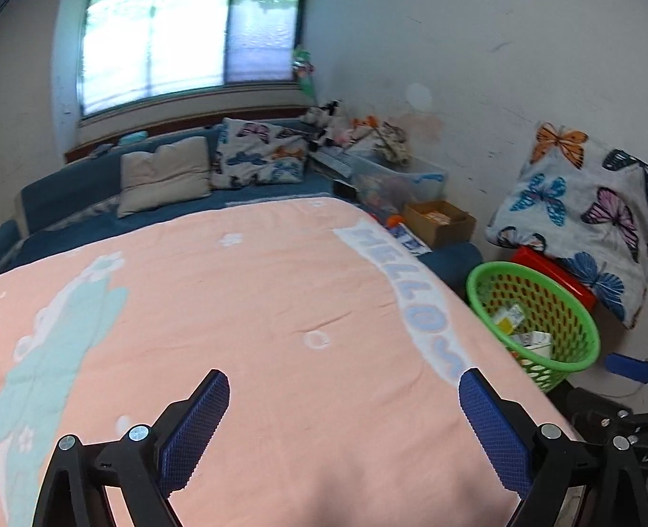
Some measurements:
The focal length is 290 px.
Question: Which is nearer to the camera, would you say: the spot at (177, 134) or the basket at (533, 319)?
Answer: The nearer to the camera, of the spot at (177, 134) and the basket at (533, 319), is the basket at (533, 319).

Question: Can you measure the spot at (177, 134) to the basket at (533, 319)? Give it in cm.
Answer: Between the spot at (177, 134) and the basket at (533, 319), the distance is 207.9 centimeters.

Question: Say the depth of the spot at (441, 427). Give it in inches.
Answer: The spot at (441, 427) appears at a camera distance of 8.8 inches.

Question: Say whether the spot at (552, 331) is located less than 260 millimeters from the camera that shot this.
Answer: No.

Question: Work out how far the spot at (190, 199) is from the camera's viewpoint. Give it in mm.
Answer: The distance between the lens and the spot at (190, 199) is 1554 millimeters.

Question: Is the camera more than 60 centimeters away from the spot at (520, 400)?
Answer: No.

